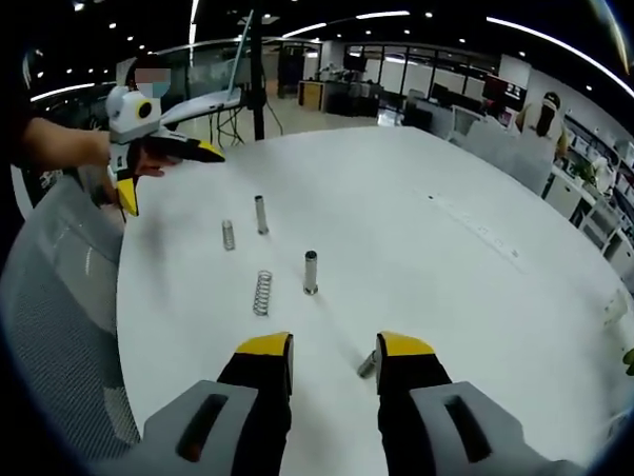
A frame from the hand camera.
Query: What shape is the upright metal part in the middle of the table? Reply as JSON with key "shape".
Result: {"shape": "cylinder"}
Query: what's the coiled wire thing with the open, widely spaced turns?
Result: It's a metal spring.
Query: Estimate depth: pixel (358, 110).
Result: The camera is 477.8 centimetres from pixel (358, 110).
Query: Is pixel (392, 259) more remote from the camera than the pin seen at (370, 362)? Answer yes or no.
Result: Yes
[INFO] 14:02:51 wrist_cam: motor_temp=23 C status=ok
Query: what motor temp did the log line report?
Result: 23 C
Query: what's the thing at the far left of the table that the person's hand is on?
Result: It's a white and black hand-held gripper with yellow fingertips.
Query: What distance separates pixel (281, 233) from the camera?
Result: Approximately 32.0 centimetres.
